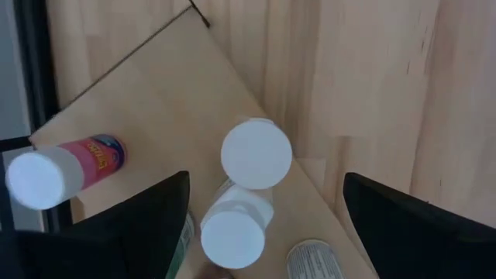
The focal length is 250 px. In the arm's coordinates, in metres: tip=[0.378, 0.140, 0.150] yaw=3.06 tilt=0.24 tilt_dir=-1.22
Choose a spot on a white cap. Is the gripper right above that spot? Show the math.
White cap: pixel (256, 152)
Spot straight below the gripper: (274, 161)
Offset right in the image: about -0.011 m
Offset up in the image: about 0.006 m
Image right, in the arm's axes = (cos(yaw), sin(yaw)) = (cos(3.06), sin(3.06)) = (-0.997, 0.082)
Image up, in the arm's axes = (-sin(yaw), cos(yaw)) = (-0.082, -0.997)
Move = offset right * image right + offset up * image up = -0.011 * (-0.997, 0.082) + 0.006 * (-0.082, -0.997) = (0.010, -0.007) m
Goal = tip + move = (0.378, 0.140) + (0.010, -0.007) = (0.388, 0.133) m
Distance to move = sqrt(0.010^2 + (-0.007)^2) = 0.012 m
Lined up (within 0.02 m)? 0.012 < 0.02, so yes
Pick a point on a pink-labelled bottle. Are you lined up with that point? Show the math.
Pink-labelled bottle: pixel (56, 170)
Spot straight below the gripper: (274, 161)
Offset right in the image: about -0.135 m
Offset up in the image: about -0.005 m
Image right, in the arm's axes = (cos(yaw), sin(yaw)) = (cos(3.06), sin(3.06)) = (-0.997, 0.082)
Image up, in the arm's axes = (-sin(yaw), cos(yaw)) = (-0.082, -0.997)
Move = offset right * image right + offset up * image up = -0.135 * (-0.997, 0.082) + (-0.005) * (-0.082, -0.997) = (0.135, -0.006) m
Goal = tip + move = (0.378, 0.140) + (0.135, -0.006) = (0.513, 0.134) m
Distance to move = sqrt(0.135^2 + (-0.006)^2) = 0.135 m
Lined up (within 0.02 m)? 0.135 >= 0.02, so no
